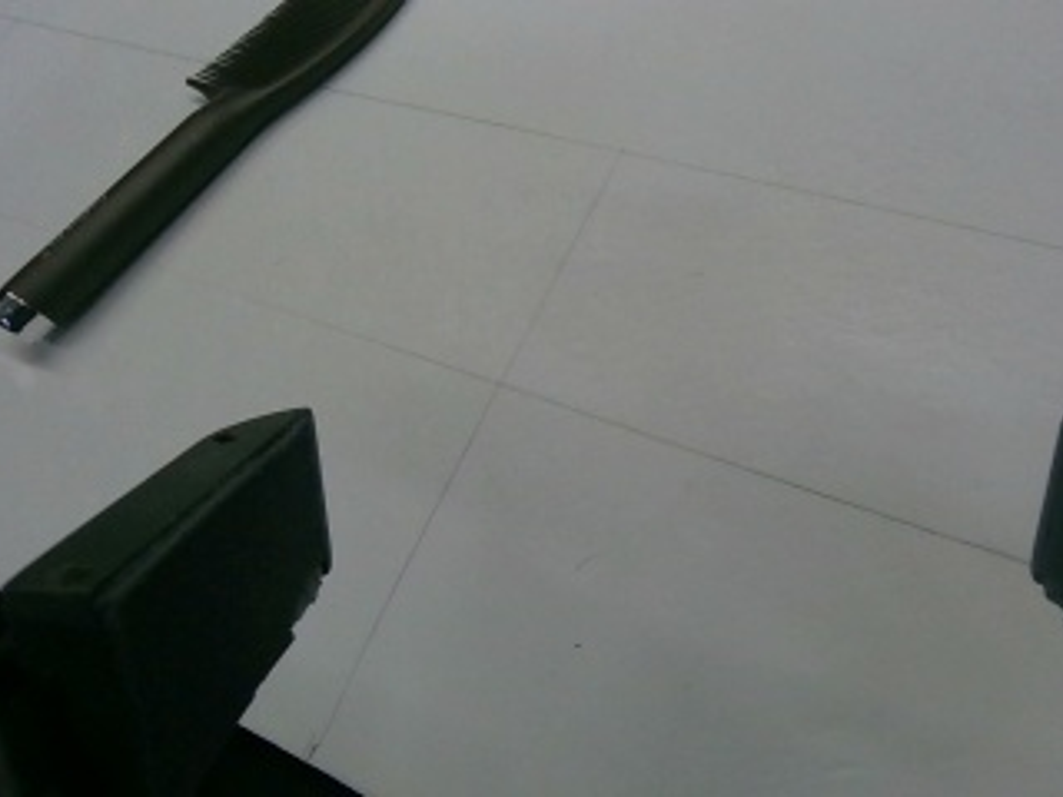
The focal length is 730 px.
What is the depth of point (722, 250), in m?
0.222
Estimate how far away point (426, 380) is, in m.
0.217
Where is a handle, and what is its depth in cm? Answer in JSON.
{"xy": [81, 264], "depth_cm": 23.7}
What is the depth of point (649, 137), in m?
0.244
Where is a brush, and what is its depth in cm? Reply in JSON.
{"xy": [287, 58], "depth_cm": 27.8}
